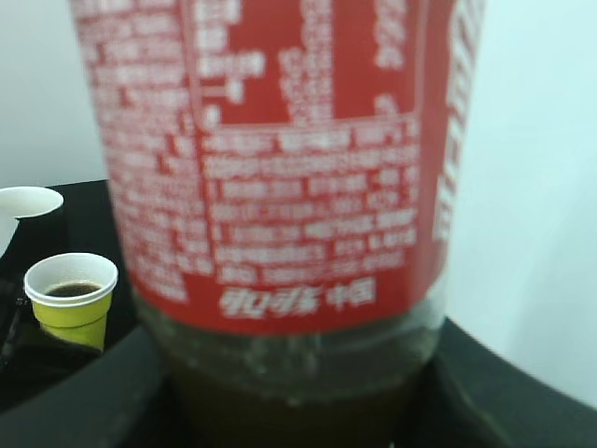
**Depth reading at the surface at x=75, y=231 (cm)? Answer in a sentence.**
Along the camera's viewing axis, the surface at x=75, y=231 is 71.1 cm out.

